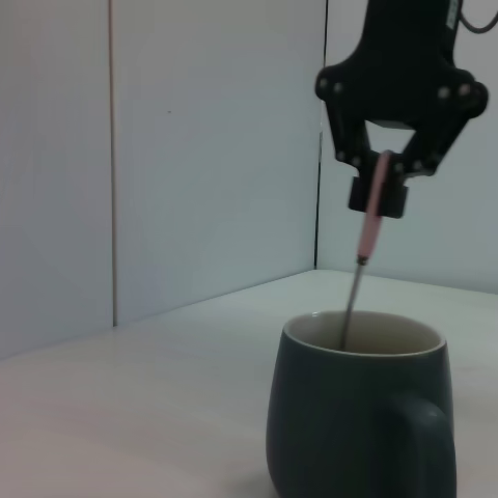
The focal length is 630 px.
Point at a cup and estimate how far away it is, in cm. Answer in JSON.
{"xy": [356, 415], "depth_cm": 26.5}
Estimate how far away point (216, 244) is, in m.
0.747
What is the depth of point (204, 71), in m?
0.690
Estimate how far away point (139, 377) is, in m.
0.492
